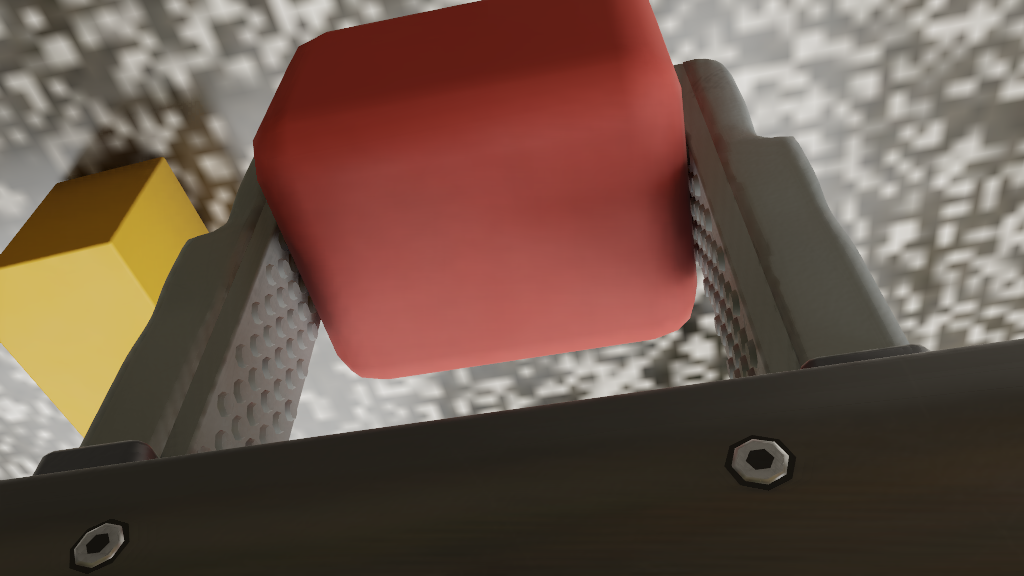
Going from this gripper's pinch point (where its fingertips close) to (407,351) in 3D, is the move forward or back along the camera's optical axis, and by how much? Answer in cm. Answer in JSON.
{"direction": "back", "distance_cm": 1.9}

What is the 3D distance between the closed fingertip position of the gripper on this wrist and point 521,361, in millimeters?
168

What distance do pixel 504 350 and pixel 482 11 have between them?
0.169ft

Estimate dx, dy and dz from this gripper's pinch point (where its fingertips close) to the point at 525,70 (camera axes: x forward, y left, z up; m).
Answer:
(-0.042, -0.005, 0.003)

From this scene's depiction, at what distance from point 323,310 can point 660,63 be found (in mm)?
61

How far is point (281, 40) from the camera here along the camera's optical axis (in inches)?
9.17

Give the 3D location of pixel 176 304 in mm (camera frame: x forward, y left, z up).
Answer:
(113, 45, -2)

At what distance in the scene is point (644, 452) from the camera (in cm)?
6.2

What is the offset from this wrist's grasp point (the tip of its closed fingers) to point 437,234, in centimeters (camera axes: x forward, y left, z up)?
(-3.3, 0.7, -1.7)

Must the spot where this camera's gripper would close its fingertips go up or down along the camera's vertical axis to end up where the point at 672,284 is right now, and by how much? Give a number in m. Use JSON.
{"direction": "down", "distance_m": 0.024}

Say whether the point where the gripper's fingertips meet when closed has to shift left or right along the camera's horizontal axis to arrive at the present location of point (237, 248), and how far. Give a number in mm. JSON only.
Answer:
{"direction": "left", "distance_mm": 36}

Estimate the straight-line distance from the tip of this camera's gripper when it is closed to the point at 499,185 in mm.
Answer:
40

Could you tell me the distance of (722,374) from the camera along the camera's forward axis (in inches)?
12.38

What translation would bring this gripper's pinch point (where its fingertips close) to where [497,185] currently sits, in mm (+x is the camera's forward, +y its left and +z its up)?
(-38, -1, -11)

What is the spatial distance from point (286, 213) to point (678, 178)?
0.054 meters

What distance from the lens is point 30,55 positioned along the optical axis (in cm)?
23.5

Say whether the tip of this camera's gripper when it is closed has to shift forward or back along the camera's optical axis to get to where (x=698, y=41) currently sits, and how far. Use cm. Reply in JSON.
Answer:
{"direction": "forward", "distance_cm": 8.3}

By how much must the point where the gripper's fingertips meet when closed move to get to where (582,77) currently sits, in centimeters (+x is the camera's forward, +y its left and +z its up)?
(-4.4, -1.2, 0.2)

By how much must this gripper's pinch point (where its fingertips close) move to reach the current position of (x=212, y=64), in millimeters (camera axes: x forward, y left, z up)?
(87, 81, 38)

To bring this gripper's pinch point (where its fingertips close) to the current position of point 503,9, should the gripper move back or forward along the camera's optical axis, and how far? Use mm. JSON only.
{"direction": "back", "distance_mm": 25}
